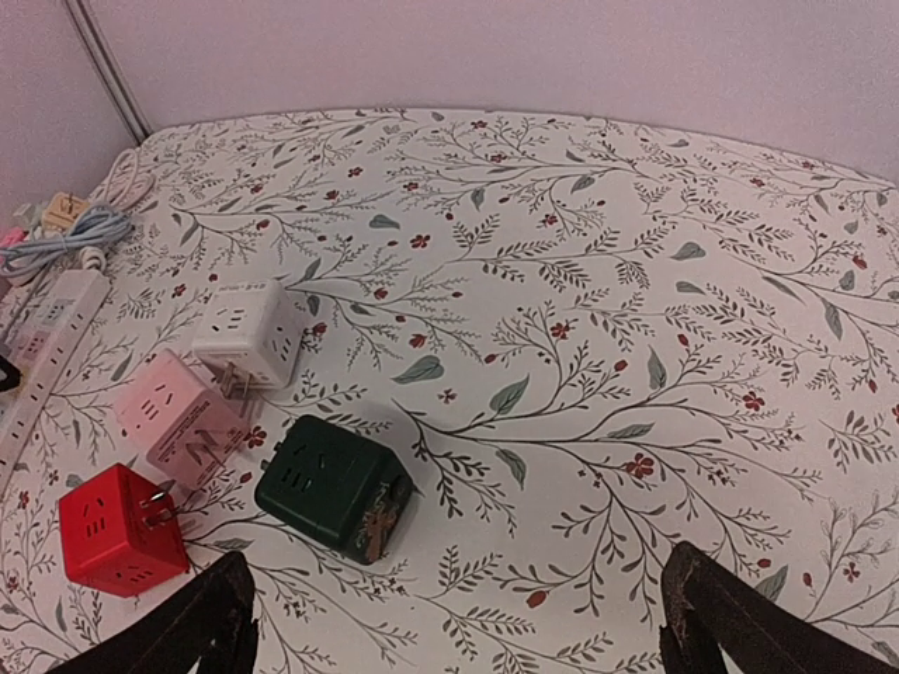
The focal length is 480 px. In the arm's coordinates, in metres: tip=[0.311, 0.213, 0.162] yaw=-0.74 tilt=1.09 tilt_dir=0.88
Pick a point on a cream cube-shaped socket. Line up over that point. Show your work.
Cream cube-shaped socket: at (247, 330)
Going straight down, the gripper lands at: (483, 622)
Error right in the image ~ -0.136 m
Error up in the image ~ 0.161 m
Image right, in the arm's axes = (cos(yaw), sin(yaw)) = (cos(-0.74), sin(-0.74)) = (0.738, -0.674)
Image up, in the arm's axes = (-sin(yaw), cos(yaw)) = (0.674, 0.738)
Move = error right * image right + error up * image up = -0.136 * (0.738, -0.674) + 0.161 * (0.674, 0.738) = (0.008, 0.210) m
Target = tip + move = (0.311, 0.213) + (0.008, 0.210) = (0.319, 0.423) m
Distance to move = sqrt(0.008**2 + 0.210**2) = 0.210 m
Already lined up (within 0.02 m)? 0.210 >= 0.02, so no
